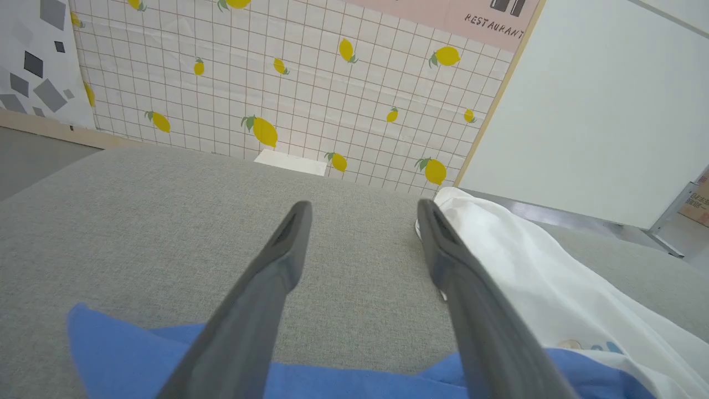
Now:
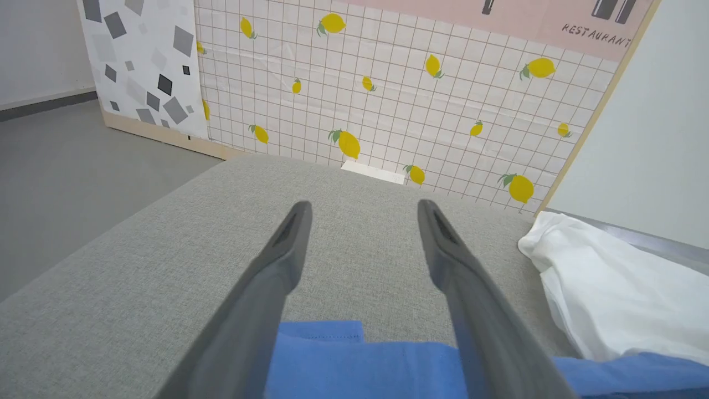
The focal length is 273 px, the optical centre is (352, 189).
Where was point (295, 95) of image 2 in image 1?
[198, 77]
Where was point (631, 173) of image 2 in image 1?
[527, 154]
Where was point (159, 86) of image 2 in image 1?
[26, 66]
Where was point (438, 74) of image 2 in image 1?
[353, 59]
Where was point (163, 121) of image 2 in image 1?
[35, 108]
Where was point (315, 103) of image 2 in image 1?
[222, 87]
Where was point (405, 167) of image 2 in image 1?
[327, 155]
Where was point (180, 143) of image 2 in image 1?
[61, 135]
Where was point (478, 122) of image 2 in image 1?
[394, 108]
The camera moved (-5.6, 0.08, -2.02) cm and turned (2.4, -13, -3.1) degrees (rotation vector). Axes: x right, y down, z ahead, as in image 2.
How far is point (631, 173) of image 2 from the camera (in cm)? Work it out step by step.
Match in image 1: (527, 154)
Lens distortion: too large to triangulate
Depth: about 93.6 cm
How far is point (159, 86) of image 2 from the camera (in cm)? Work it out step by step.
Match in image 1: (26, 66)
Lens distortion: too large to triangulate
Depth: about 104.2 cm
